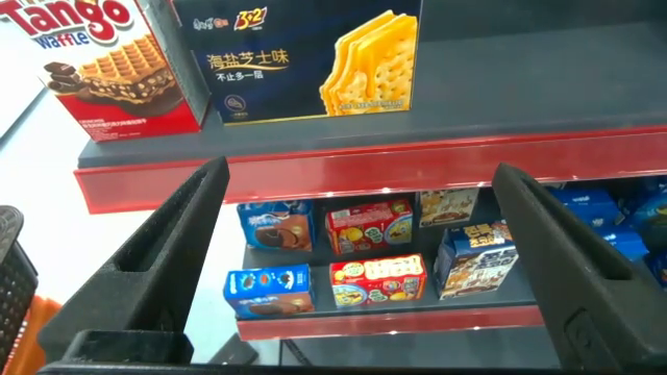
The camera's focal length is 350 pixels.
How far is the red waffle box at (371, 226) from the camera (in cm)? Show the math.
True size ≈ 14.0 cm
Opposite edges: (328, 234), (411, 219)
Apparent size = √((411 − 328)² + (234 − 219)²) = 84 px
Distance from the camera = focal length × true size ÷ apparent size = 350 × 14.0 ÷ 84 = 58.3 cm
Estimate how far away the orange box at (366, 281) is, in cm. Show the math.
True size ≈ 14.0 cm
Opposite edges: (331, 285), (425, 275)
Apparent size = √((425 − 331)² + (285 − 275)²) = 95 px
Distance from the camera = focal length × true size ÷ apparent size = 350 × 14.0 ÷ 95 = 51.6 cm
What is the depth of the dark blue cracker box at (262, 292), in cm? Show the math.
True size ≈ 13.2 cm
Opposite edges: (224, 296), (310, 288)
Apparent size = √((310 − 224)² + (296 − 288)²) = 86 px
Distance from the camera = focal length × true size ÷ apparent size = 350 × 13.2 ÷ 86 = 53.7 cm
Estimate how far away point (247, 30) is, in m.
0.218
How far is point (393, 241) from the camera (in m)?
0.600
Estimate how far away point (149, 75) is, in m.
0.240
